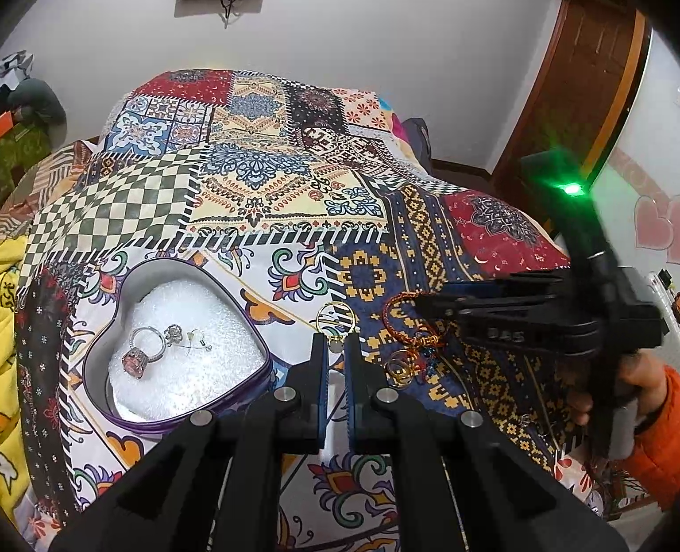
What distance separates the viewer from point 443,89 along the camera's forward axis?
1322mm

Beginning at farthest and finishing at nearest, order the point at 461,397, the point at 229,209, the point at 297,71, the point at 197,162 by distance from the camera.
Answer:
the point at 297,71, the point at 197,162, the point at 229,209, the point at 461,397

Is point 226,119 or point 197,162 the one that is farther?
point 226,119

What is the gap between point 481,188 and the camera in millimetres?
1819

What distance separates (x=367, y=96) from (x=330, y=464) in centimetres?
81.8

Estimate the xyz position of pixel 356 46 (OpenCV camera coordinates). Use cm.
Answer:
(8.6, -117.9, 102.3)

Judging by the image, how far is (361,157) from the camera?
533 mm

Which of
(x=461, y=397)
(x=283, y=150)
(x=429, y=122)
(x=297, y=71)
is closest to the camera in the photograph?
(x=461, y=397)

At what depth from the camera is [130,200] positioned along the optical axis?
0.177 meters

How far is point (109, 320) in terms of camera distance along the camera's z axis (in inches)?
5.06

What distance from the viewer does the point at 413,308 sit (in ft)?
0.695

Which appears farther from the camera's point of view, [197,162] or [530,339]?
[197,162]

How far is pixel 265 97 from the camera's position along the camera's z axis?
529 mm

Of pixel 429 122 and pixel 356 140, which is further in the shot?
pixel 429 122

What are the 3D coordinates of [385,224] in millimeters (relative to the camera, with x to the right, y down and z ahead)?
(41, -46, 237)

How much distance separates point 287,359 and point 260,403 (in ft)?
0.269

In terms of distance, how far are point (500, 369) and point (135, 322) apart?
0.821 ft

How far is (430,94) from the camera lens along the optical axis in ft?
4.404

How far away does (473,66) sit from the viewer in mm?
1190

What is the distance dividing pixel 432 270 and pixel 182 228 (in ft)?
0.714

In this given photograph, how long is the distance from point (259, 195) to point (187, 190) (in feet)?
0.223

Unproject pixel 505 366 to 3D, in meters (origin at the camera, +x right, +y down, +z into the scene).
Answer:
(0.129, 0.071, 0.176)

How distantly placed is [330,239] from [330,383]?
11.1 centimetres
